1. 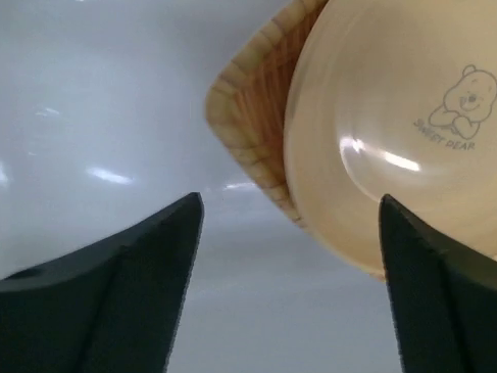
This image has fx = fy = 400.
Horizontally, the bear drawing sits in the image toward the right.
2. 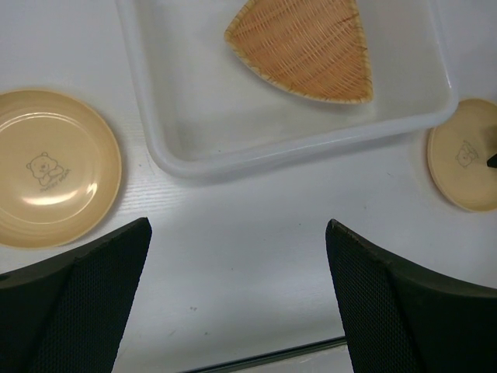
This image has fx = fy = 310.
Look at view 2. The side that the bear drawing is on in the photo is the left.
